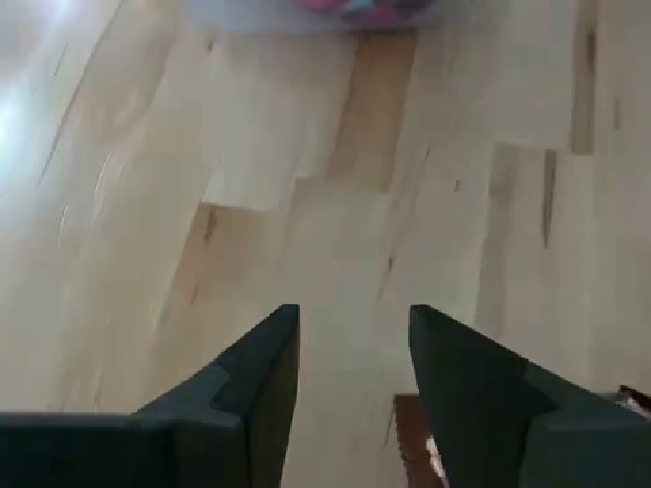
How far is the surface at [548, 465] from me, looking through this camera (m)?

Roughly 0.054 m.

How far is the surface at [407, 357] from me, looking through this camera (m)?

Roughly 0.177 m.

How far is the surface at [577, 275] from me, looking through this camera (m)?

Roughly 0.183 m.

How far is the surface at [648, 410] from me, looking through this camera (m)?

Roughly 0.164 m.

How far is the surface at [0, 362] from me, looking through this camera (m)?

Roughly 0.190 m.

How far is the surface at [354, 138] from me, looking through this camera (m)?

Roughly 0.213 m.

